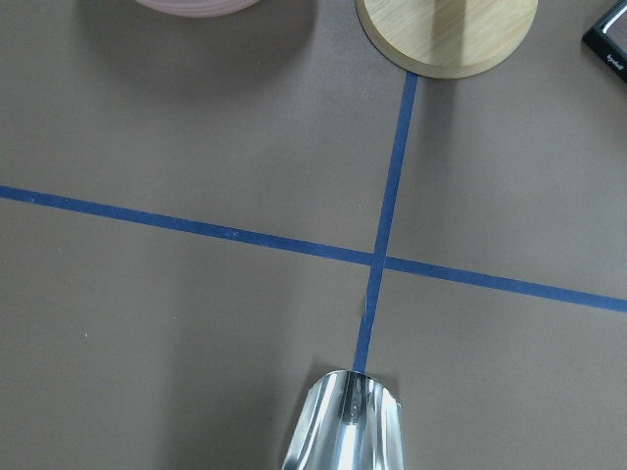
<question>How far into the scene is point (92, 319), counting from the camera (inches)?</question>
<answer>14.4 in</answer>
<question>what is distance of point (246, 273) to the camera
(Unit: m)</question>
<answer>0.368 m</answer>
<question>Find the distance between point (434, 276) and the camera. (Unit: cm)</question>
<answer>36.6 cm</answer>
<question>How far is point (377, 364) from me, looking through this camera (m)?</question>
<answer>0.361 m</answer>
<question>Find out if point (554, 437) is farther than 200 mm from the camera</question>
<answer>Yes</answer>
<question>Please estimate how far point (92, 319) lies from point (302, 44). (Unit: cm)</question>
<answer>28.5 cm</answer>
